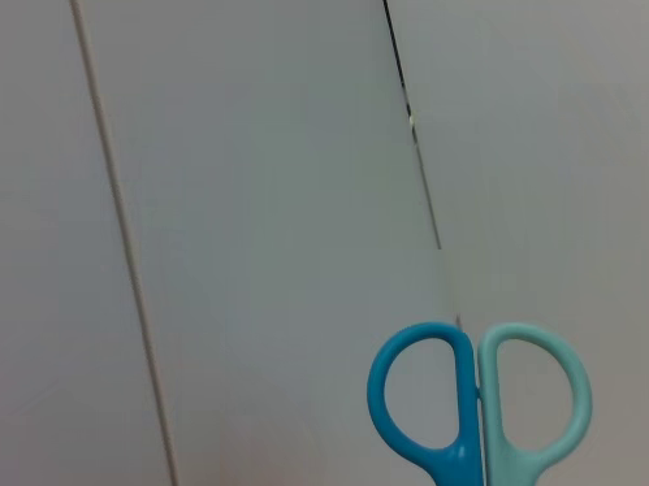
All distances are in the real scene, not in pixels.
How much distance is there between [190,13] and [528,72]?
1.093ft

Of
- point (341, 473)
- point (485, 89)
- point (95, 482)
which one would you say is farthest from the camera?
point (485, 89)

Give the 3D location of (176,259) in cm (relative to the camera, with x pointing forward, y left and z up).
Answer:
(46.1, 8.7, -1.0)

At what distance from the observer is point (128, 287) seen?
0.425 meters

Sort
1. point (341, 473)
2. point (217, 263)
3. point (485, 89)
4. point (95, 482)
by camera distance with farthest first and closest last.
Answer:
point (485, 89)
point (341, 473)
point (217, 263)
point (95, 482)

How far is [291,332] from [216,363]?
3.31 inches

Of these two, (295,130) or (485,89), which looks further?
(485,89)

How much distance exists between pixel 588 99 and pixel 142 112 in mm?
409

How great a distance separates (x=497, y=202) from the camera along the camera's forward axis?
29.03 inches

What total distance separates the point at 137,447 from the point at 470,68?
0.479 m

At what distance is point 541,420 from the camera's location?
743 mm

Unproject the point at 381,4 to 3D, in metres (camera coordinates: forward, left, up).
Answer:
(0.761, -0.055, 0.229)

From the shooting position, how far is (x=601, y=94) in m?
0.687

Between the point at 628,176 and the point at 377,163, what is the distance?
21.1cm

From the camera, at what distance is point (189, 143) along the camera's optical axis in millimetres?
490

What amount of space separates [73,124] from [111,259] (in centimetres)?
7.4

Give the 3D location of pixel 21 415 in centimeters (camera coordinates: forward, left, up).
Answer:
(35.8, 13.7, -7.8)

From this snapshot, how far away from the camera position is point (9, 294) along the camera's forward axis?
0.364 meters

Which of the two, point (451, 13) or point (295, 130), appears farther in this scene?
point (451, 13)

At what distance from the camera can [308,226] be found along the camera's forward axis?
1.928 feet

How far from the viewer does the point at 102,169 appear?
42.5cm

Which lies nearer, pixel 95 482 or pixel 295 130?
pixel 95 482

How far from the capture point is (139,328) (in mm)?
428
